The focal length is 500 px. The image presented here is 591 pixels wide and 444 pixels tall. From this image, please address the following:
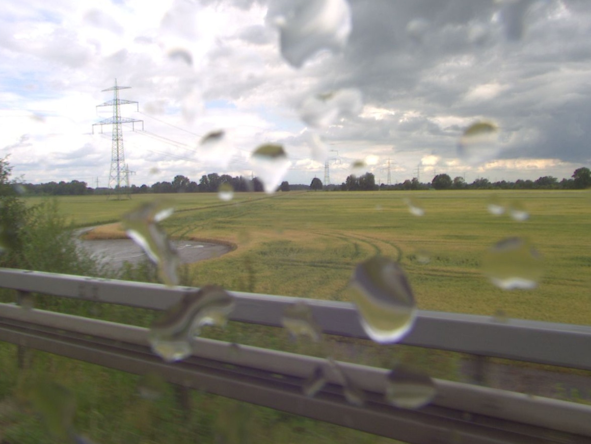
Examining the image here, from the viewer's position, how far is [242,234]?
59002mm

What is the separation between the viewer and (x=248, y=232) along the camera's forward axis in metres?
61.1

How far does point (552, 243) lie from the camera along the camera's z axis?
155 feet

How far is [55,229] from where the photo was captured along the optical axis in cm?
800

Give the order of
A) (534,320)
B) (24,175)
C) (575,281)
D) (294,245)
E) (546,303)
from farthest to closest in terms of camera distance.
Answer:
(294,245)
(575,281)
(546,303)
(534,320)
(24,175)

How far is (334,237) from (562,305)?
3176 centimetres

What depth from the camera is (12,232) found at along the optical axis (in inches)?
385

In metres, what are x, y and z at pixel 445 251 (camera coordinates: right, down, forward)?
(12.33, 2.36, 41.95)

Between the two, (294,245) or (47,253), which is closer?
(47,253)

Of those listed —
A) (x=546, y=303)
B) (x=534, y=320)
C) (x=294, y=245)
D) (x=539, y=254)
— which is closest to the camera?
(x=534, y=320)

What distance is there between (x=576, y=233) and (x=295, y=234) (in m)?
30.7

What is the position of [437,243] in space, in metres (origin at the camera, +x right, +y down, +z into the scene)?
(13.48, 1.97, 48.03)

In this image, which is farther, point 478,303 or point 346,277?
point 346,277

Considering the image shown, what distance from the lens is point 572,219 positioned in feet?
264

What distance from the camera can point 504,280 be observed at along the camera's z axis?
28.7 meters

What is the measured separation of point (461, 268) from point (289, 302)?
14.7m

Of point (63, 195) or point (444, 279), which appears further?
point (444, 279)

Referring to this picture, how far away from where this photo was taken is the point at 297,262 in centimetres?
3745

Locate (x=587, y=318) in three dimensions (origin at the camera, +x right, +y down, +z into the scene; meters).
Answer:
(11.72, 3.71, 20.67)

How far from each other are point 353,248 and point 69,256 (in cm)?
3828

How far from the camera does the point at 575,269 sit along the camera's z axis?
3330 centimetres

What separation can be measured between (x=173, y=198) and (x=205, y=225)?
69376 mm

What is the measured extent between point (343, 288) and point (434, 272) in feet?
26.6
